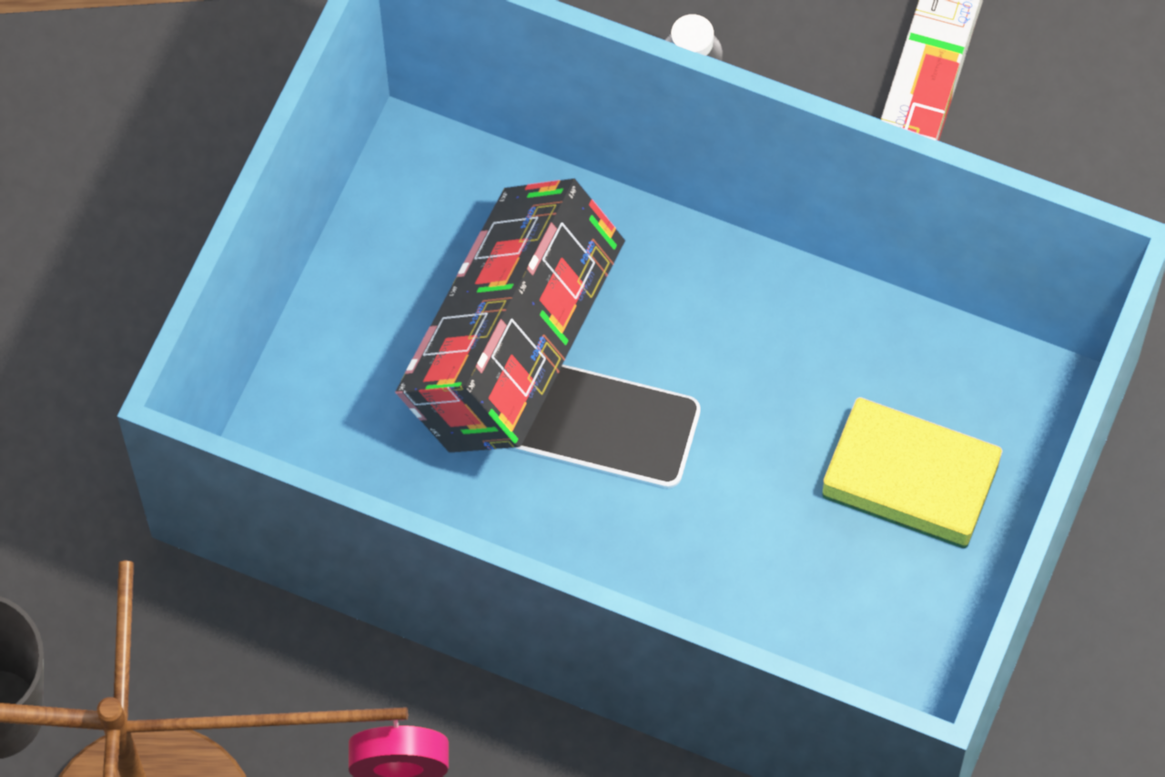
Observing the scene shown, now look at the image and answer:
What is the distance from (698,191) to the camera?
116.65 inches

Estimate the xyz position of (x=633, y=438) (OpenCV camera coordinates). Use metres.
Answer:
(0.036, 0.036, 2.913)

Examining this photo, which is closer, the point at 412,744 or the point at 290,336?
the point at 412,744

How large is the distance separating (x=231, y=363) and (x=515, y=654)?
0.296m

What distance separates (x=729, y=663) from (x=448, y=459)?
1.187 ft

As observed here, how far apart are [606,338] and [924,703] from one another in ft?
1.170

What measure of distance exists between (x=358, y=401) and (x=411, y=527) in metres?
0.289

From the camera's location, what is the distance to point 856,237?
2.924 m

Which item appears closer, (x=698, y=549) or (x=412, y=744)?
(x=412, y=744)

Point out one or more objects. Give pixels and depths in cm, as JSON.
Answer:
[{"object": "sponge", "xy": [911, 472], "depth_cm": 287.6}, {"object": "phone", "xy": [614, 428], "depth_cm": 291.6}]

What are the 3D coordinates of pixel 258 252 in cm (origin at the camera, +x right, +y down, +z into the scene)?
(-22.6, -9.5, 283.5)

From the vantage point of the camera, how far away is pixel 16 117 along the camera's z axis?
3032mm

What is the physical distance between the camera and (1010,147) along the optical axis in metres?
3.016

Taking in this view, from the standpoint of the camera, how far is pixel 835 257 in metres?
2.967

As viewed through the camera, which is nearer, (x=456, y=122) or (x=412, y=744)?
(x=412, y=744)

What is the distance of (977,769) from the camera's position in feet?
9.264

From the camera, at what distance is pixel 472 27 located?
2.877 metres

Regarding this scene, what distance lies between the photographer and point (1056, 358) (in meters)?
2.944
